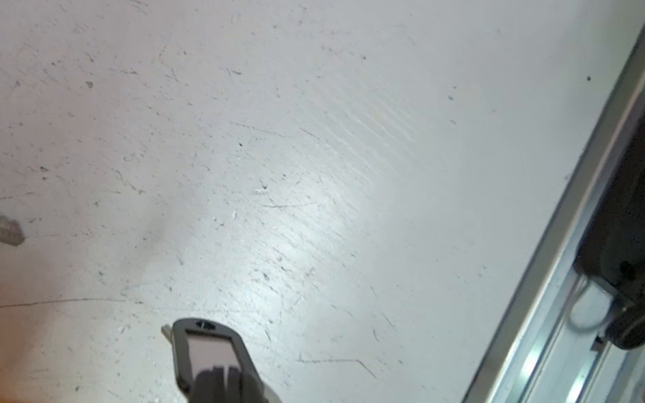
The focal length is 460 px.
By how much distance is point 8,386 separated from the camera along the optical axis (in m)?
0.153

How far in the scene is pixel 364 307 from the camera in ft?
0.692

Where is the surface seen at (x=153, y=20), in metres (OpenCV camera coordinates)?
(-0.064, -0.065, 0.161)

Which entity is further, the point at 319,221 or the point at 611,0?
the point at 611,0

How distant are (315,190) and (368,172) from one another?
2.5 centimetres

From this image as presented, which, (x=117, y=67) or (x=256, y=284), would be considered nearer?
(x=117, y=67)

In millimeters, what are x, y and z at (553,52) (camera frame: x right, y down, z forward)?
(106, -68, 240)

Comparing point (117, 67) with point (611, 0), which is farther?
point (611, 0)

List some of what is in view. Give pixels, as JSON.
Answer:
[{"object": "black-tagged key", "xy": [205, 340]}]

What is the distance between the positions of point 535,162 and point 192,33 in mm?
169

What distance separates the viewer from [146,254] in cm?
16.9

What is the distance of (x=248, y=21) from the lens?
0.176 meters

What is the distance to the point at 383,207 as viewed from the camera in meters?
0.210

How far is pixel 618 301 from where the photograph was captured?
265 mm

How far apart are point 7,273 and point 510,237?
0.215 m

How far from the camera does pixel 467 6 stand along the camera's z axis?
0.218 metres

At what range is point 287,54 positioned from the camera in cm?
18.5

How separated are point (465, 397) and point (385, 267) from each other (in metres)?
0.070
